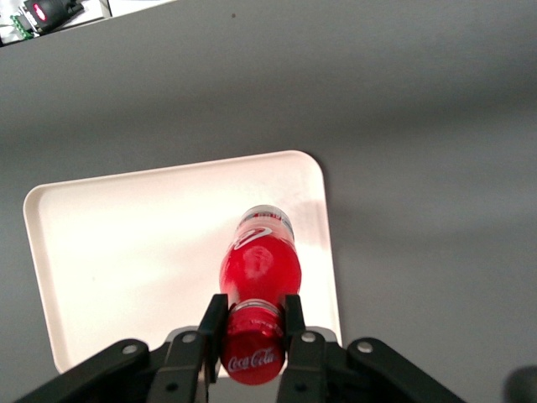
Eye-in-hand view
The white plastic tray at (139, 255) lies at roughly 39.7 cm from the camera.
